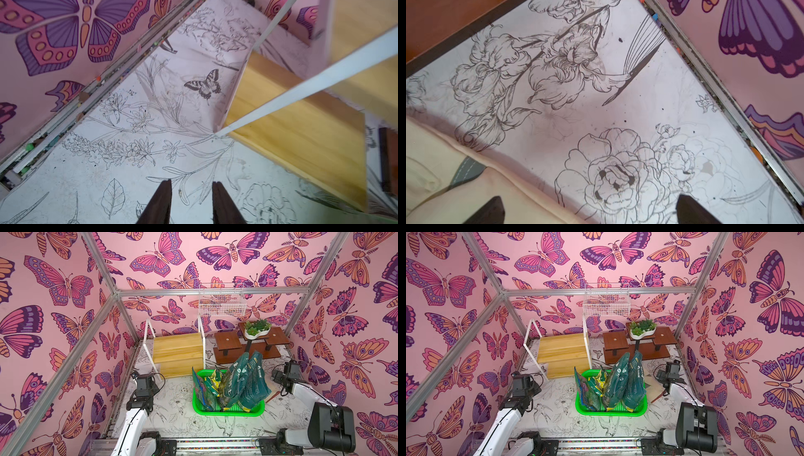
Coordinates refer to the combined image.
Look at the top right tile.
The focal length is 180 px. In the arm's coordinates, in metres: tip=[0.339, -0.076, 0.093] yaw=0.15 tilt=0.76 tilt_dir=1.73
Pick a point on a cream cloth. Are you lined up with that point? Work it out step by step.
Cream cloth: pixel (422, 169)
Spot straight below the gripper: (592, 187)
Gap right in the picture ≈ -0.158 m
Gap up in the picture ≈ 0.015 m
Picture right, in the arm's axes = (cos(yaw), sin(yaw)) = (cos(0.15), sin(0.15)) = (0.989, 0.149)
Picture up, in the arm's axes = (-sin(yaw), cos(yaw)) = (-0.149, 0.989)
Move = gap right · picture right + gap up · picture up = -0.158 · (0.989, 0.149) + 0.015 · (-0.149, 0.989) = (-0.158, -0.009) m
Goal = tip + move = (0.339, -0.076) + (-0.158, -0.009) = (0.181, -0.085) m
Distance to move = √((-0.158)² + (-0.009)²) = 0.158 m
Lined up (within 0.02 m)? 0.158 ≥ 0.02, so no
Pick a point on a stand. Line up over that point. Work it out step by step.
Stand: pixel (422, 3)
Spot straight below the gripper: (592, 187)
Gap right in the picture ≈ -0.206 m
Gap up in the picture ≈ 0.192 m
Picture right, in the arm's axes = (cos(yaw), sin(yaw)) = (cos(0.15), sin(0.15)) = (0.989, 0.149)
Picture up, in the arm's axes = (-sin(yaw), cos(yaw)) = (-0.149, 0.989)
Move = gap right · picture right + gap up · picture up = -0.206 · (0.989, 0.149) + 0.192 · (-0.149, 0.989) = (-0.232, 0.159) m
Goal = tip + move = (0.339, -0.076) + (-0.232, 0.159) = (0.107, 0.083) m
Distance to move = √((-0.232)² + 0.159²) = 0.281 m
Lined up to begin with (within 0.02 m)? 0.281 ≥ 0.02, so no
